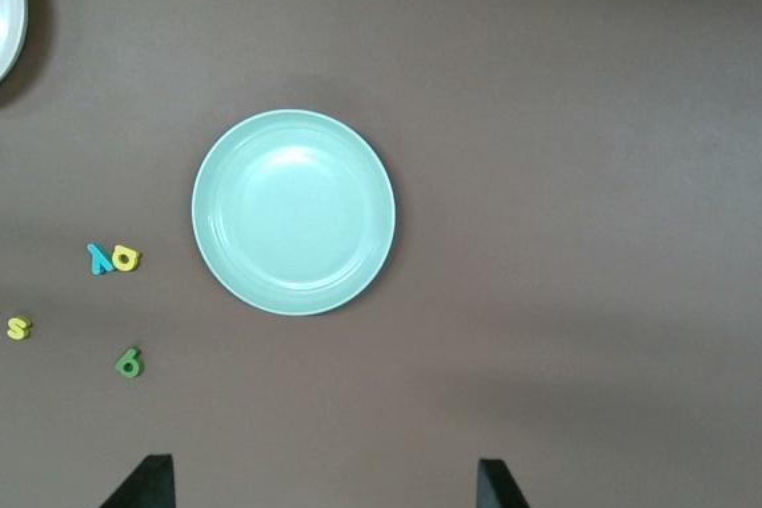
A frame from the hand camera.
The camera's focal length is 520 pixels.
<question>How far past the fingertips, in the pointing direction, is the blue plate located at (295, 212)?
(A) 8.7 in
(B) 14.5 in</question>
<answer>(B) 14.5 in</answer>
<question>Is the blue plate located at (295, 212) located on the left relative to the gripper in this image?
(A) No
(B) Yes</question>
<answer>(B) Yes</answer>
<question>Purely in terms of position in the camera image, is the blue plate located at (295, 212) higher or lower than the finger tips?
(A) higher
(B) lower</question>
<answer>(A) higher</answer>
